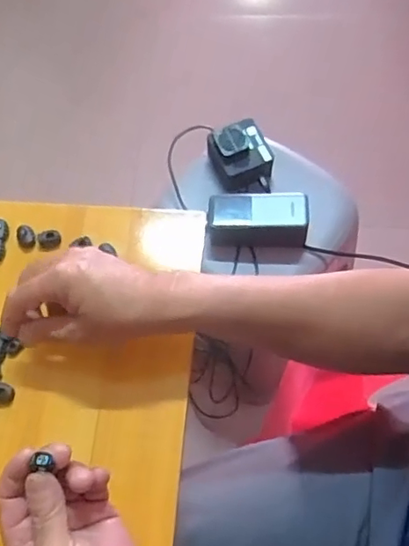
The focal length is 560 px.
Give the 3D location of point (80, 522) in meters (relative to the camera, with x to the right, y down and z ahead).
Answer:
(-0.091, 0.184, 0.397)

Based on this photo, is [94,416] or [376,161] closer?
[94,416]

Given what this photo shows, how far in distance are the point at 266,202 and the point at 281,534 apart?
0.41m

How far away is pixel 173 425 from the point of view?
18.92 inches

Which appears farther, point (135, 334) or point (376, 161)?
point (376, 161)

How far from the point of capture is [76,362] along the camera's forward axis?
0.50 metres

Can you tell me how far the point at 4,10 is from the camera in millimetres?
1588

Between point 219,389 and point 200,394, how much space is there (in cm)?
11.3

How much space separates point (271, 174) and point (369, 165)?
50.3 cm

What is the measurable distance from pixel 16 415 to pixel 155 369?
0.13 metres

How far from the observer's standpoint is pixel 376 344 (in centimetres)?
43.2

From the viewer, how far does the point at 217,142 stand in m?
0.77

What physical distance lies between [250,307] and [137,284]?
89mm

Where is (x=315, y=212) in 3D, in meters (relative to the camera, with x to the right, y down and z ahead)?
(0.156, -0.083, 0.794)

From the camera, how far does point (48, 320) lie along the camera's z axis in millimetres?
449

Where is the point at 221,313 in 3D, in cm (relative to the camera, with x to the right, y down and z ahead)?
(1.3, 3.3, 43.1)

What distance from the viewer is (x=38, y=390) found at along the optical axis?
47.8 cm

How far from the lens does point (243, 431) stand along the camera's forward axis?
37.52 inches

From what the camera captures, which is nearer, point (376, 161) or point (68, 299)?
point (68, 299)

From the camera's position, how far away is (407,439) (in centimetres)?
50.7

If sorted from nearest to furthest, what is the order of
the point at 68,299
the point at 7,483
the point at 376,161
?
the point at 7,483, the point at 68,299, the point at 376,161

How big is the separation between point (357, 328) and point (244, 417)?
58.0 centimetres

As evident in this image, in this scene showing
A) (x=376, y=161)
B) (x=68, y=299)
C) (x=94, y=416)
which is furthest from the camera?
(x=376, y=161)
